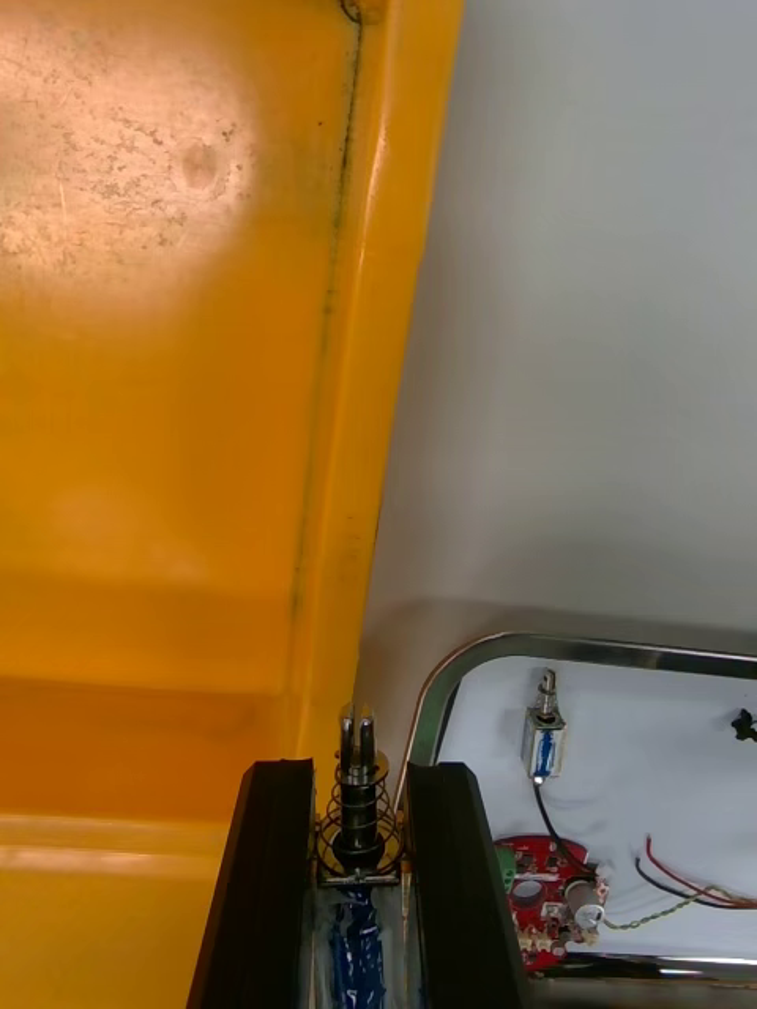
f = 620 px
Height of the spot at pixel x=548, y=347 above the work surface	0.0 cm.
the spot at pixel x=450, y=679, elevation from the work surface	2.9 cm.
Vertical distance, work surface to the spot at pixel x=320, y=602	6.8 cm.
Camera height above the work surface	23.4 cm.
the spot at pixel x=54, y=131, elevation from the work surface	0.0 cm.
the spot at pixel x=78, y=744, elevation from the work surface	3.0 cm.
